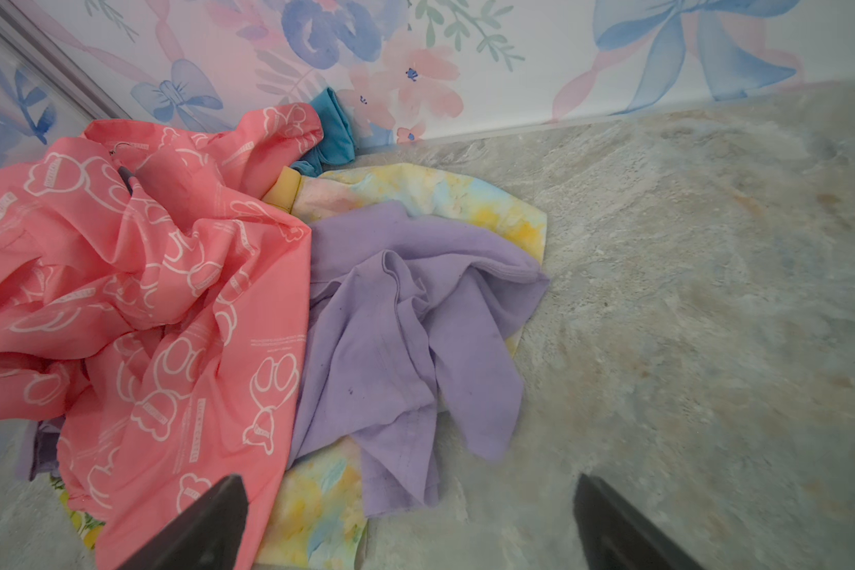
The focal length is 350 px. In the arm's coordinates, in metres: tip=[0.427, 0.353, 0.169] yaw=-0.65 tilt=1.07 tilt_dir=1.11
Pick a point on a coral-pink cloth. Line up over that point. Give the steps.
Coral-pink cloth: at (125, 309)
Where the gripper would land: (485, 518)
Error right in the picture ≈ -0.235 m
Error up in the picture ≈ 0.126 m
Picture right, in the arm's axes = (cos(yaw), sin(yaw)) = (cos(-0.65), sin(-0.65)) = (0.796, -0.605)
Picture up, in the arm's axes = (-sin(yaw), cos(yaw)) = (0.605, 0.796)
Move = error right × picture right + error up × picture up = -0.235 × (0.796, -0.605) + 0.126 × (0.605, 0.796) = (-0.111, 0.242) m
Goal = tip + move = (0.427, 0.353) + (-0.111, 0.242) = (0.316, 0.595) m
Length of the move = √((-0.111)² + 0.242²) = 0.266 m
Already lined up (within 0.02 m)? 0.266 ≥ 0.02, so no
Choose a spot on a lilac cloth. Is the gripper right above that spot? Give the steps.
Lilac cloth: at (424, 288)
Where the gripper would land: (485, 518)
Error right in the picture ≈ -0.022 m
Error up in the picture ≈ 0.135 m
Picture right, in the arm's axes = (cos(yaw), sin(yaw)) = (cos(-0.65), sin(-0.65)) = (0.796, -0.605)
Picture up, in the arm's axes = (-sin(yaw), cos(yaw)) = (0.605, 0.796)
Move = error right × picture right + error up × picture up = -0.022 × (0.796, -0.605) + 0.135 × (0.605, 0.796) = (0.064, 0.121) m
Goal = tip + move = (0.427, 0.353) + (0.064, 0.121) = (0.491, 0.474) m
Length of the move = √(0.064² + 0.121²) = 0.137 m
Lined up (within 0.02 m)? 0.137 ≥ 0.02, so no
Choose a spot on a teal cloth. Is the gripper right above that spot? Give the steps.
Teal cloth: at (335, 151)
Where the gripper would land: (485, 518)
Error right in the picture ≈ -0.134 m
Error up in the picture ≈ 0.362 m
Picture right, in the arm's axes = (cos(yaw), sin(yaw)) = (cos(-0.65), sin(-0.65)) = (0.796, -0.605)
Picture up, in the arm's axes = (-sin(yaw), cos(yaw)) = (0.605, 0.796)
Move = error right × picture right + error up × picture up = -0.134 × (0.796, -0.605) + 0.362 × (0.605, 0.796) = (0.112, 0.369) m
Goal = tip + move = (0.427, 0.353) + (0.112, 0.369) = (0.539, 0.722) m
Length of the move = √(0.112² + 0.369²) = 0.386 m
Lined up (within 0.02 m)? 0.386 ≥ 0.02, so no
